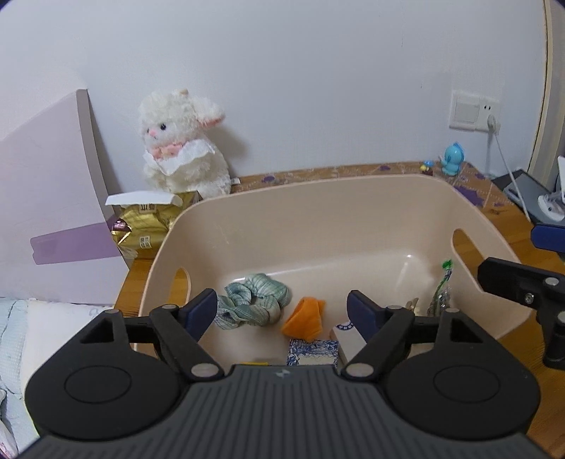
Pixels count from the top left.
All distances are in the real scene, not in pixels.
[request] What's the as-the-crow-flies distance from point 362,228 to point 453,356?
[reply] 25.9 centimetres.
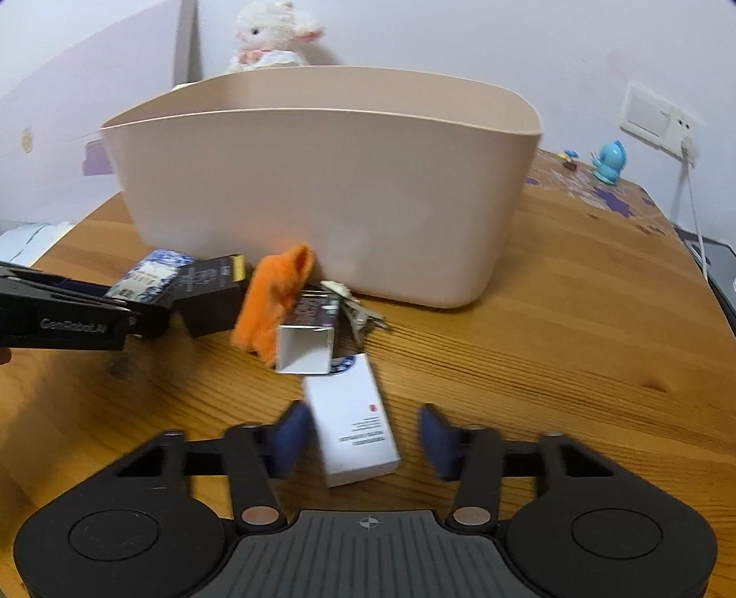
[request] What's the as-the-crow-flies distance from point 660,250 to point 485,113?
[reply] 26.7 centimetres.
